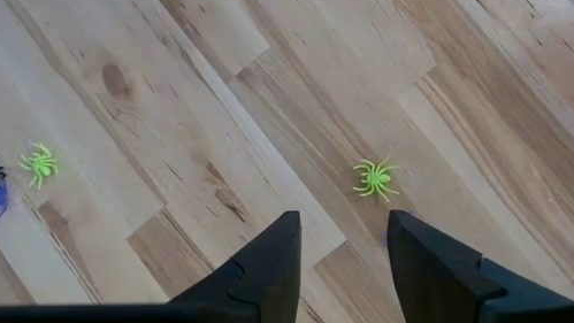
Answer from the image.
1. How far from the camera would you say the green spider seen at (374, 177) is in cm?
26.1
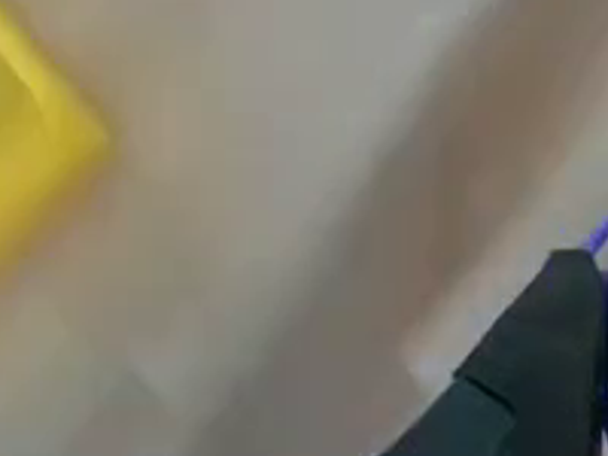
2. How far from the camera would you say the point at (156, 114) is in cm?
28.4
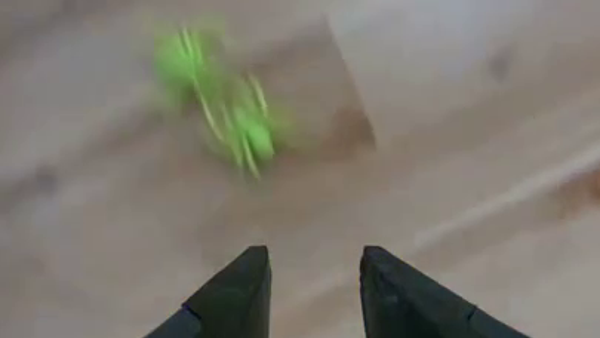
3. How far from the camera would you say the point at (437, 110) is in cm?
16.9
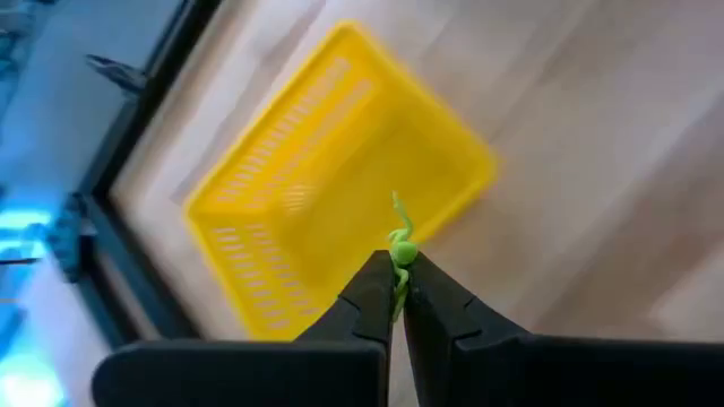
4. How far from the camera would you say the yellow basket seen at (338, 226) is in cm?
24.1
